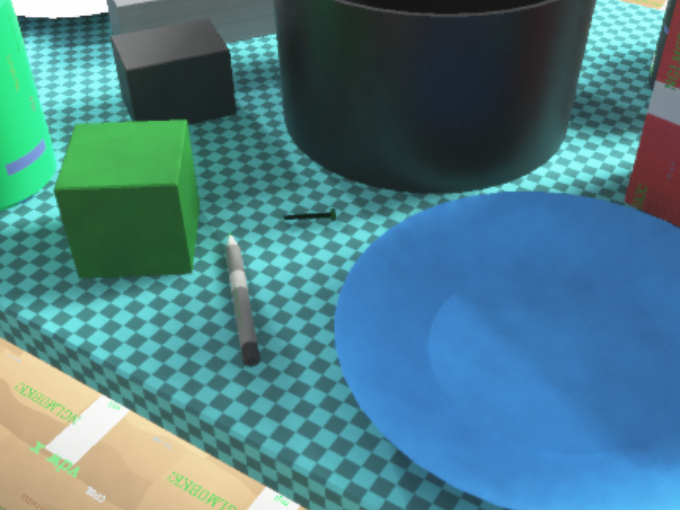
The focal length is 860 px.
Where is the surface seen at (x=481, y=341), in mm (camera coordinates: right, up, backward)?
(69, -42, -419)

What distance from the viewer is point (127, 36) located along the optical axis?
0.572 meters

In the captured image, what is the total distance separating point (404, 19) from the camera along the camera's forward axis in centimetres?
44.5

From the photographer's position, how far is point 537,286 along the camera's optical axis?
44.9 cm

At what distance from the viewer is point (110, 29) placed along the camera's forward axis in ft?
2.260

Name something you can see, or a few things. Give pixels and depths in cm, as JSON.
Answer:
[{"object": "plate", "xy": [567, 357], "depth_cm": 41.0}, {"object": "pen", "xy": [242, 305], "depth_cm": 43.4}, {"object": "block", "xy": [129, 198], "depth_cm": 42.9}]

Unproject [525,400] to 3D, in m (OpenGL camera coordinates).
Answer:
(0.085, -0.067, -0.390)

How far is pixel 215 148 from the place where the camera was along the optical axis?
558 millimetres

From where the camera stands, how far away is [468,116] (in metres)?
0.482

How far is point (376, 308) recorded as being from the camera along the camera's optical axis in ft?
1.383

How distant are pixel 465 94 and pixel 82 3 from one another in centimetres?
39.1

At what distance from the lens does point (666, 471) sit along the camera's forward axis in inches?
13.78
